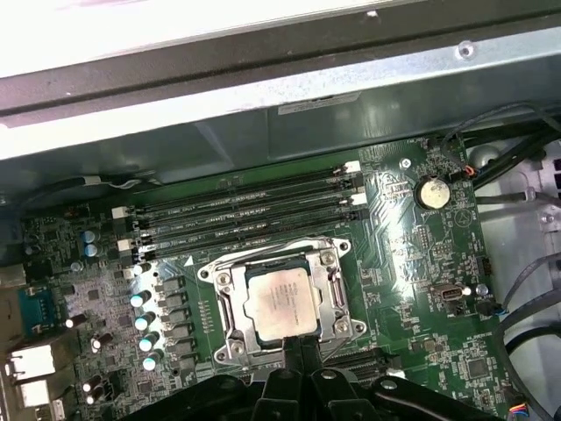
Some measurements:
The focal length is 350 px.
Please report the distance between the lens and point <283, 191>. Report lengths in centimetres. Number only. 23.4
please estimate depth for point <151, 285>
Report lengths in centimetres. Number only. 23.2
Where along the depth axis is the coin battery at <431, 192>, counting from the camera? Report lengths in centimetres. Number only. 23.2
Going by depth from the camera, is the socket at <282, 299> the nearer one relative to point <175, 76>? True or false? false
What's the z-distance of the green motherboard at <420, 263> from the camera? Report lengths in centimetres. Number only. 23.8
